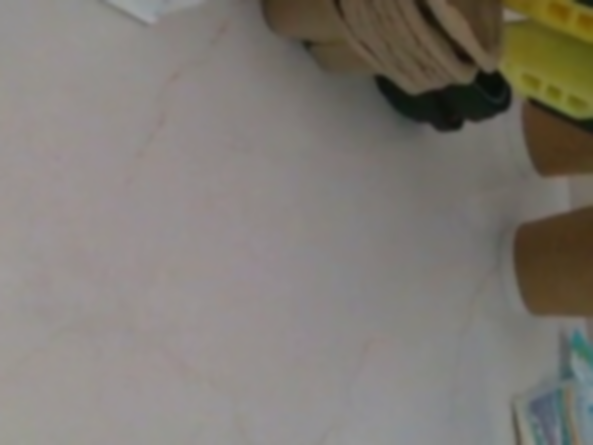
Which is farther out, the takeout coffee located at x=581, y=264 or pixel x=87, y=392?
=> takeout coffee located at x=581, y=264
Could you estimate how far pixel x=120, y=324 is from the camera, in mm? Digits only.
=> 261
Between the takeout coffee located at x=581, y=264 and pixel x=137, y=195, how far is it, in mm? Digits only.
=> 356
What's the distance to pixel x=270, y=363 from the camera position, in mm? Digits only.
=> 329
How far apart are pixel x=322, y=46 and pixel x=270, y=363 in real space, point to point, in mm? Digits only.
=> 151
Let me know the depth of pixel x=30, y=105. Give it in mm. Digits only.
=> 243
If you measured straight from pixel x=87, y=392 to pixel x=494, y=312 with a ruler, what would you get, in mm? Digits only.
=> 363
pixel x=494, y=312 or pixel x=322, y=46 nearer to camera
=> pixel x=322, y=46
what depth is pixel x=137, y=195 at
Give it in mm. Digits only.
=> 278
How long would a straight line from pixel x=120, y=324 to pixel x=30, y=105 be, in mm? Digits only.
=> 76
